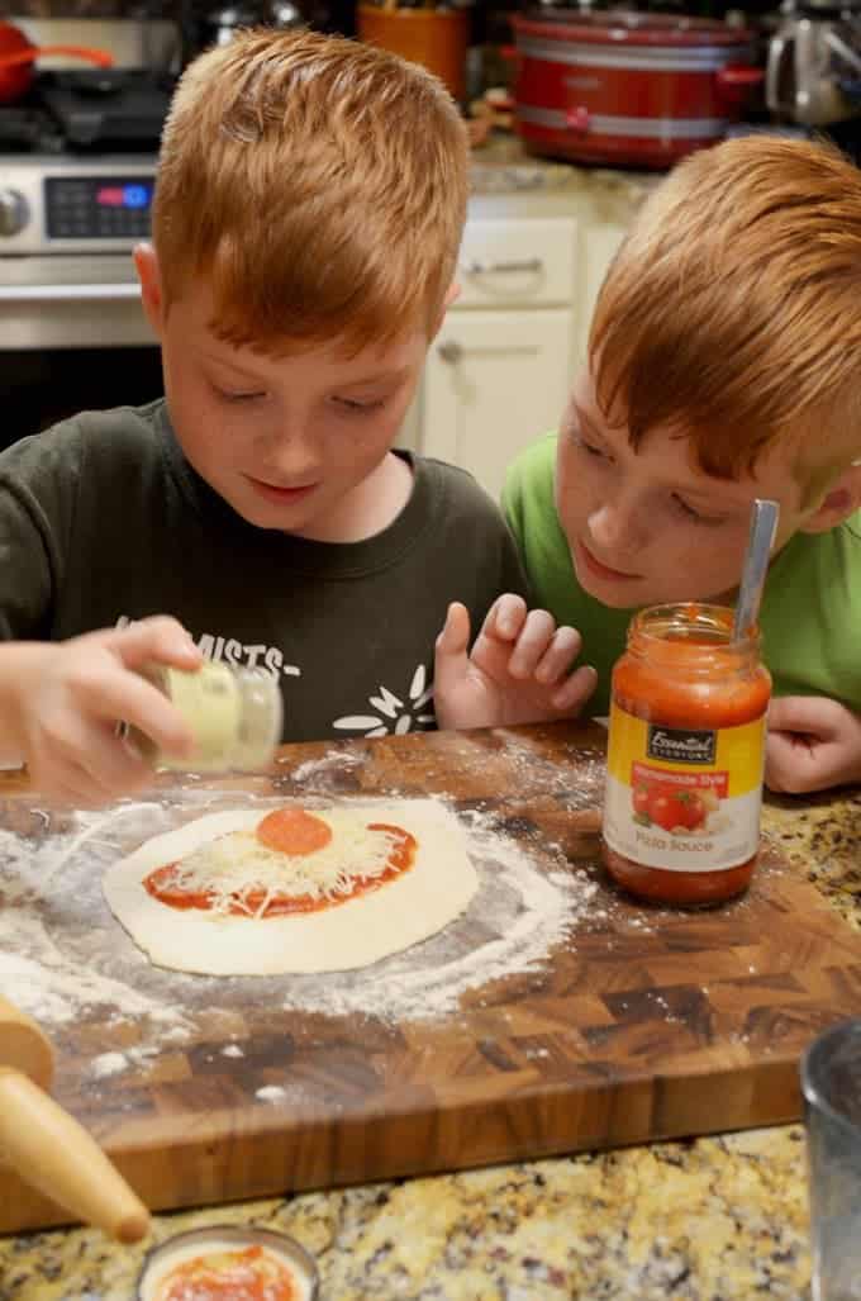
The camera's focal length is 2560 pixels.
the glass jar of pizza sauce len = 0.6 ft
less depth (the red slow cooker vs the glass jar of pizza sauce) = The glass jar of pizza sauce
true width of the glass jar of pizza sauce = 0.3 ft
